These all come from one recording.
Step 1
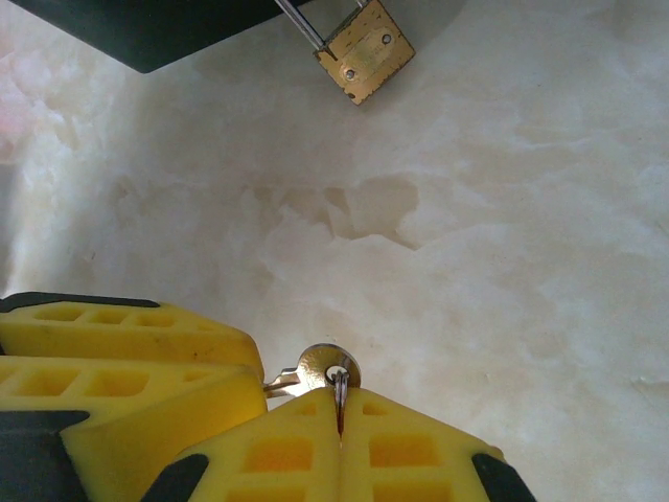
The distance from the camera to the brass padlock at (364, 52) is 6 in.
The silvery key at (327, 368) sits 5 in from the camera.
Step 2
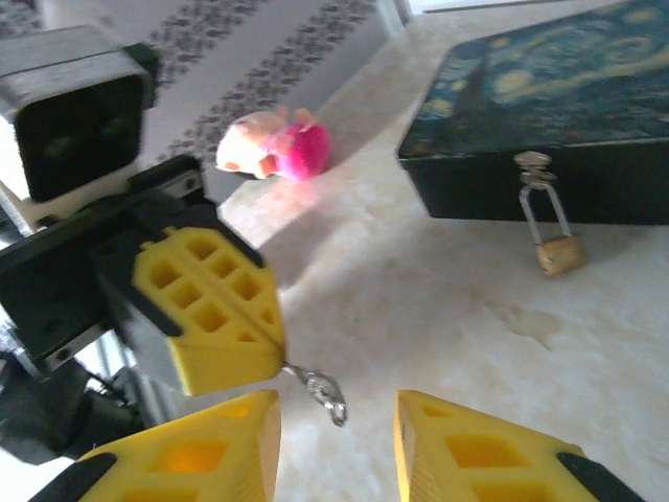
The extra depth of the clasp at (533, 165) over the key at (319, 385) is 6 in.
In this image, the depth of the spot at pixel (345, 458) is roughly 13 in.
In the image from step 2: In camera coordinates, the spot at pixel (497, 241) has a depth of 15 in.
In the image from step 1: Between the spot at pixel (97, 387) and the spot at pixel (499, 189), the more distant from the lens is the spot at pixel (499, 189).
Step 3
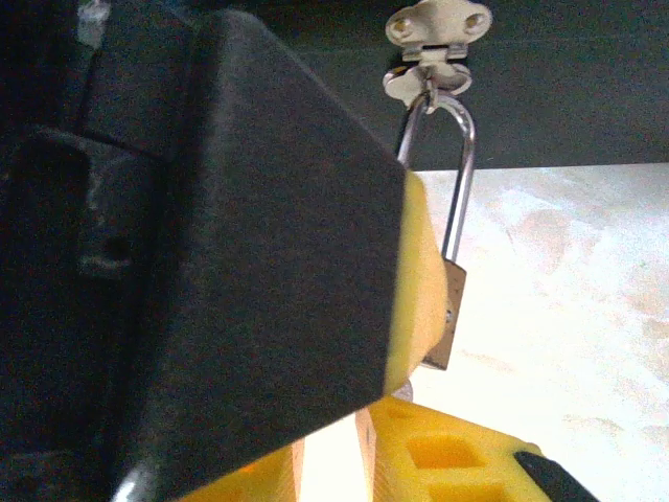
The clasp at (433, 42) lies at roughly 4 in from the camera.
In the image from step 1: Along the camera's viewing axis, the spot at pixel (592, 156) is 5 in out.
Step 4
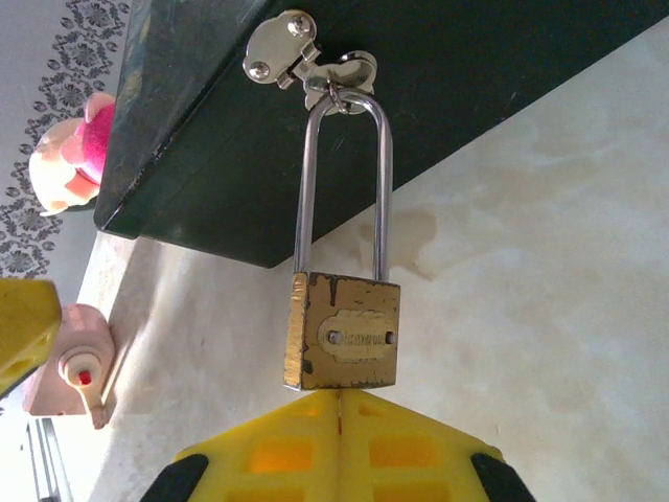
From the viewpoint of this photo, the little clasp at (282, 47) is 4 in away.
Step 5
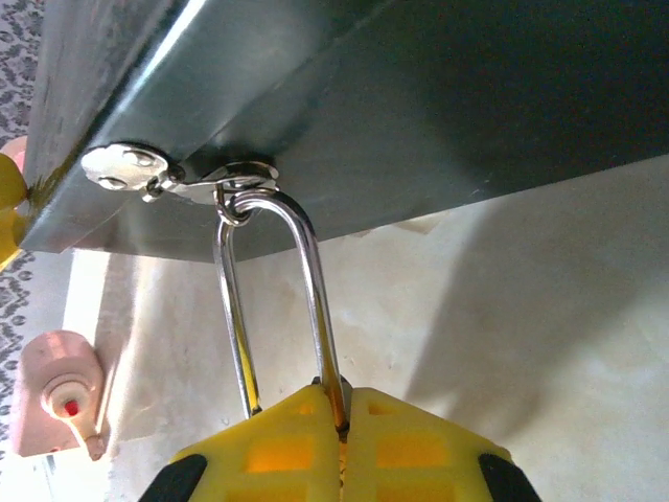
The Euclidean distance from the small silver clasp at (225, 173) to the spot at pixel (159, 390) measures 9 in.
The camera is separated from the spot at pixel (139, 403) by 11 in.
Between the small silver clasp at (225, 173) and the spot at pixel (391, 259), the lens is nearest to the small silver clasp at (225, 173).
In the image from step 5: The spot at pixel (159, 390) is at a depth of 10 in.
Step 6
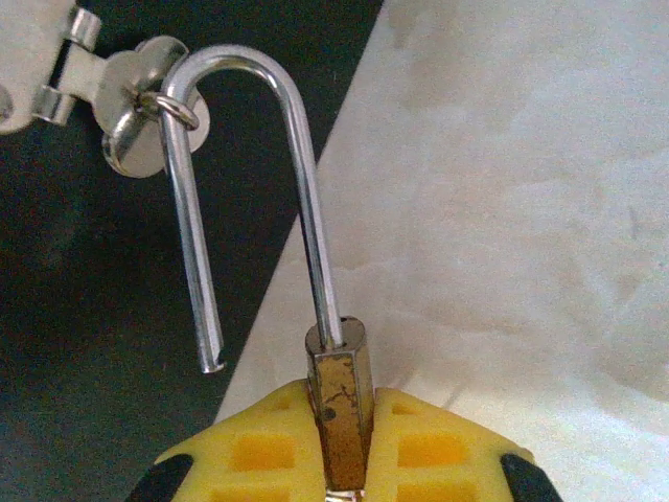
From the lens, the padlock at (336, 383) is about 3 in away.
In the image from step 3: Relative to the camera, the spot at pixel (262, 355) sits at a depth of 2 in.
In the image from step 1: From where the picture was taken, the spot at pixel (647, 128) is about 5 in away.
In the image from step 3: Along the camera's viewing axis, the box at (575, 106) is 5 in out.
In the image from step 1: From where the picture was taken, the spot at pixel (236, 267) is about 7 in away.
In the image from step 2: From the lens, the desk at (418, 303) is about 15 in away.
